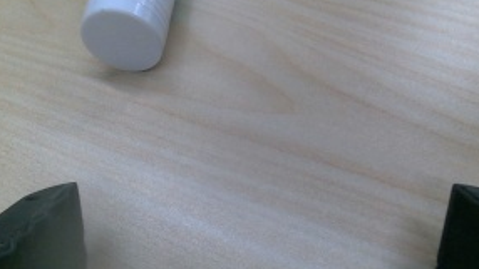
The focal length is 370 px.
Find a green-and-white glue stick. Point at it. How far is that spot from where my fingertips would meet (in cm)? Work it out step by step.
Where the fingertips would meet: at (257, 196), depth ≈ 11.2 cm
Green-and-white glue stick: at (131, 0), depth ≈ 10.7 cm
Forward = object depth - fingertip depth = 10.7 - 11.2 = -0.5 cm
Right of the fingertips ≈ -3.8 cm
Down from the fingertips ≈ -5.8 cm
Total distance = √(forward² + right² + down²) = √((-0.5)² + (-3.8)² + (-5.8)²) = 7.0 cm
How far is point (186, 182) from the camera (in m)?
0.108
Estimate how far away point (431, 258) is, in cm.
9.7
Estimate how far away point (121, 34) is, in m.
0.111
